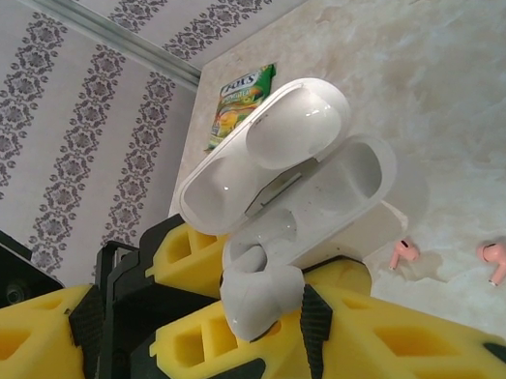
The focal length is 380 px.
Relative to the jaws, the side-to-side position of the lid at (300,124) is 28 mm right.
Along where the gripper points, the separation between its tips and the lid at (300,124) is 33 mm.
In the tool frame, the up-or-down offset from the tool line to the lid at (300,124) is 34 mm up.
